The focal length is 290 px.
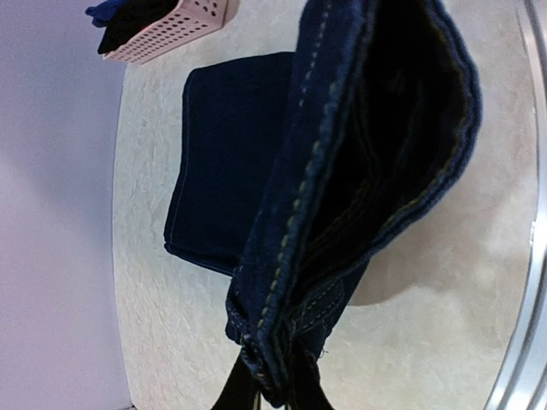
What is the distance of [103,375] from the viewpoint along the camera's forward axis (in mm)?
587

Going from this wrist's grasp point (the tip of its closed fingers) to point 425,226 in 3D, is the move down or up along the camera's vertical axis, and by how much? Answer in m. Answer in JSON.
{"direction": "up", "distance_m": 0.031}

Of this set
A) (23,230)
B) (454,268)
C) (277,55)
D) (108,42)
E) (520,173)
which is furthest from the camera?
(23,230)

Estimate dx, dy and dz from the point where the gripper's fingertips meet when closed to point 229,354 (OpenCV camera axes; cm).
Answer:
(-5.7, 15.6, 25.9)

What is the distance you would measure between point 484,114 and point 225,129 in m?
0.272

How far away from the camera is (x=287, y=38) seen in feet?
0.968

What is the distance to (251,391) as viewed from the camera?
6.3cm

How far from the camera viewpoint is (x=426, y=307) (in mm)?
207

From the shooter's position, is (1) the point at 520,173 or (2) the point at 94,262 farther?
(2) the point at 94,262

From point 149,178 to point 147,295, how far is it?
216mm

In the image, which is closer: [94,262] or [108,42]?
[108,42]

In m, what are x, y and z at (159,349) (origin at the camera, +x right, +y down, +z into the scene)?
(-0.212, 0.283, 0.474)

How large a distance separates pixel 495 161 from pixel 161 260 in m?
0.467

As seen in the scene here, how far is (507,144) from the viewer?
0.168m

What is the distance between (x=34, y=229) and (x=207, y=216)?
442mm

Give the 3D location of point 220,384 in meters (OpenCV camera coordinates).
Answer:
(-0.074, 0.272, 0.366)

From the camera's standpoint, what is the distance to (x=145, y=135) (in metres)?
0.487

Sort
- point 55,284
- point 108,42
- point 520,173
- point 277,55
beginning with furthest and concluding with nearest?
point 55,284 > point 108,42 > point 277,55 > point 520,173

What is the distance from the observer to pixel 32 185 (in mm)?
468

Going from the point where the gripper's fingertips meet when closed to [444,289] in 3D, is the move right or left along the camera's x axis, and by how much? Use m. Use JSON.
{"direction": "right", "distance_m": 0.140}

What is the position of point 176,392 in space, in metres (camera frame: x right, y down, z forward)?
(-0.180, 0.364, 0.448)

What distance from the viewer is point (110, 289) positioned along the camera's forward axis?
61.9cm

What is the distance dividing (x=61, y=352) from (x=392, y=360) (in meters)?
0.711

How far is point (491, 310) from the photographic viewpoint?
0.567ft

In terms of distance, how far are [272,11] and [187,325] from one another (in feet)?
1.506

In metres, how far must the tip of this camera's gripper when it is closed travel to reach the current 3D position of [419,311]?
0.176
